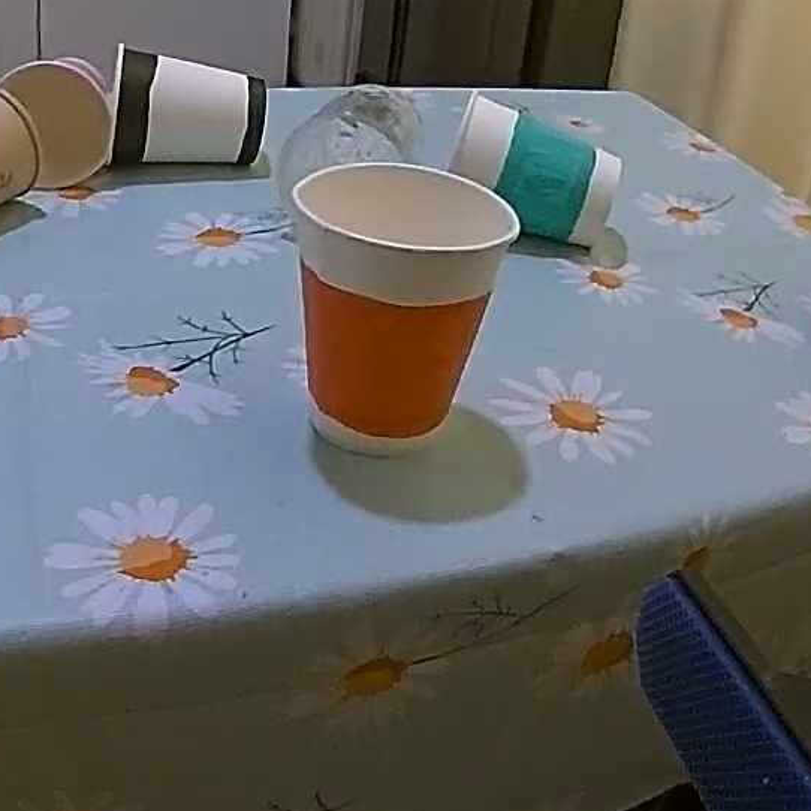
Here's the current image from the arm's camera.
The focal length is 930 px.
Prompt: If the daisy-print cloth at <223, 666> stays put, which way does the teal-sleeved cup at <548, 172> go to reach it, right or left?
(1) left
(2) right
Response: (1) left

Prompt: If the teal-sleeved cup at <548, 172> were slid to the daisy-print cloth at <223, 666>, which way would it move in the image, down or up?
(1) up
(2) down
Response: (2) down

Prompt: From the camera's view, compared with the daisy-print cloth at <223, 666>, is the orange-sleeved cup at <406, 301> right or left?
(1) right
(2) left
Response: (1) right

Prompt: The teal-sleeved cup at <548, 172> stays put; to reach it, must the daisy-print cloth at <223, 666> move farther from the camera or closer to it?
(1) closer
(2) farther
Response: (2) farther

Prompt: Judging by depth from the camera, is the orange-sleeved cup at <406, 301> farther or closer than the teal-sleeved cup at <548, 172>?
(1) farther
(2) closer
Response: (2) closer

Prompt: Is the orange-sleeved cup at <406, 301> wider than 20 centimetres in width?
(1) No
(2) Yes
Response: (1) No

